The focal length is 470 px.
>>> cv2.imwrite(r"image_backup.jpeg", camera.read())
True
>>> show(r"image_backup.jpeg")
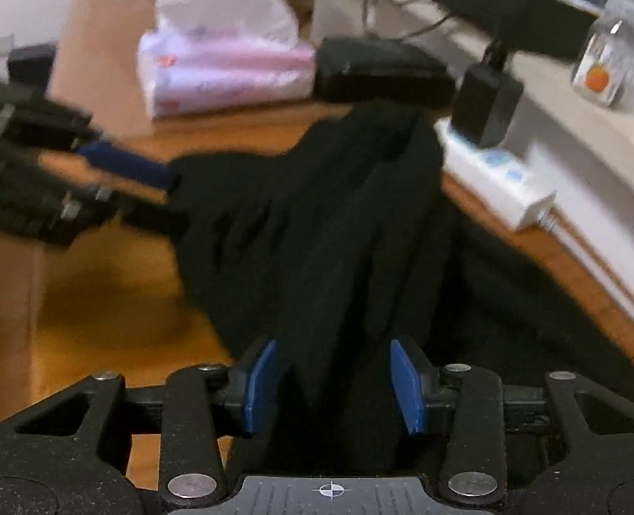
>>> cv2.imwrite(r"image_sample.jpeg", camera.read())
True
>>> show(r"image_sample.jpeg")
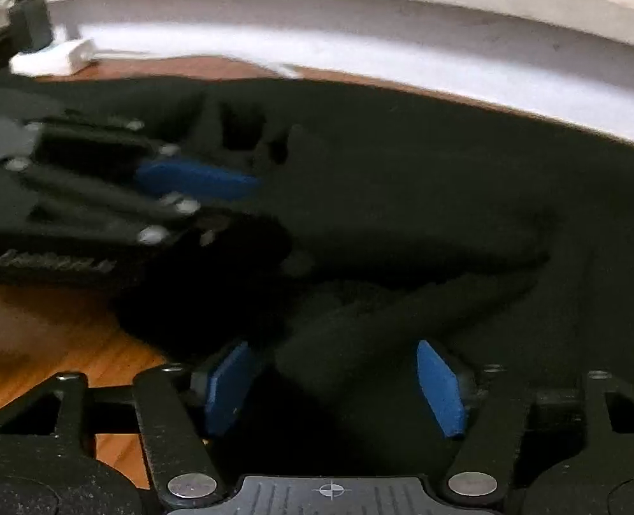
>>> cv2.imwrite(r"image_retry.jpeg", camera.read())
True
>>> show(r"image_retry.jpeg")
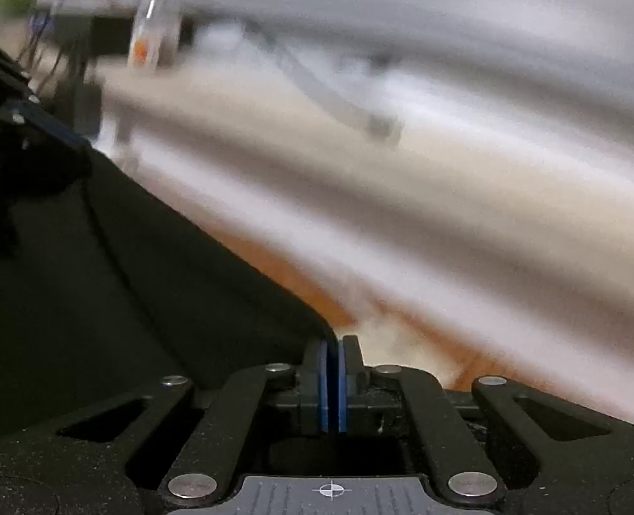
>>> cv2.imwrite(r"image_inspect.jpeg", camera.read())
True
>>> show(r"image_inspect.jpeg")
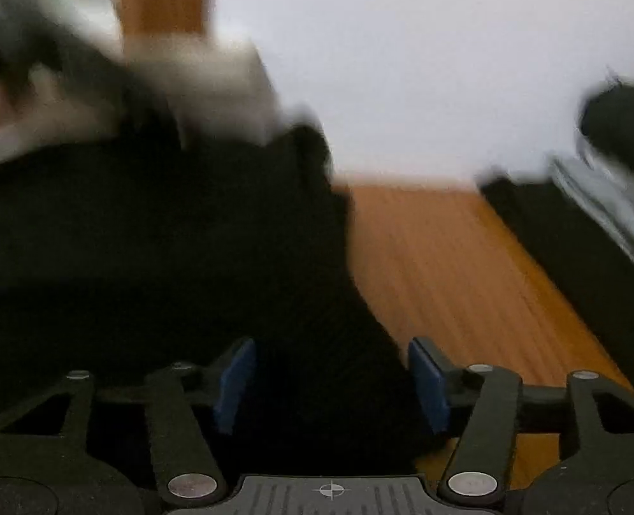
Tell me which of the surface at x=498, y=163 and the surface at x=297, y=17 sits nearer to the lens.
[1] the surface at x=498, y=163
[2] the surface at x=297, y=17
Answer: 2
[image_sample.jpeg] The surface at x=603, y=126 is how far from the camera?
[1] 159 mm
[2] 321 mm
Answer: 2
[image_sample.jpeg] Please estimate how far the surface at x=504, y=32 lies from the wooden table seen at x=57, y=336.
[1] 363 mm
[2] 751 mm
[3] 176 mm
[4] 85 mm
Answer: 1
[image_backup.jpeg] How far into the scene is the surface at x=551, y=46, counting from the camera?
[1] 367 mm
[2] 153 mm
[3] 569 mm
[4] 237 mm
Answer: 1
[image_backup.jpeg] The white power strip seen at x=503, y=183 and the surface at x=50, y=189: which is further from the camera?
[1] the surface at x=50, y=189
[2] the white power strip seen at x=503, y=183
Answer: 2
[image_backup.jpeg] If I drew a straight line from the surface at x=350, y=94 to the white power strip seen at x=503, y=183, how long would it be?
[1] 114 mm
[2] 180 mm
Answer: 2
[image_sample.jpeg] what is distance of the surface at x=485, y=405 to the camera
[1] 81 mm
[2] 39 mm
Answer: 1
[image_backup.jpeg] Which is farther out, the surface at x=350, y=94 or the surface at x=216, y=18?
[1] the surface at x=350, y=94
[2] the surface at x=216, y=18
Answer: 1
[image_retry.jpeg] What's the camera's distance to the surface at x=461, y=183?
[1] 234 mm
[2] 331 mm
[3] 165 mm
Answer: 1
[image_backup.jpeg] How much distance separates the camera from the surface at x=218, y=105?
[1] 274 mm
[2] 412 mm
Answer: 2
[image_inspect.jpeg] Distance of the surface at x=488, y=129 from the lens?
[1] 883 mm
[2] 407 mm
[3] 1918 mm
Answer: 2
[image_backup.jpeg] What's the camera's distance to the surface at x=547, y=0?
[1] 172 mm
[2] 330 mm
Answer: 2
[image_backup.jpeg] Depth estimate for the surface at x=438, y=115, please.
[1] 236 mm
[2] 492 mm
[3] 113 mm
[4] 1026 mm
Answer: 2
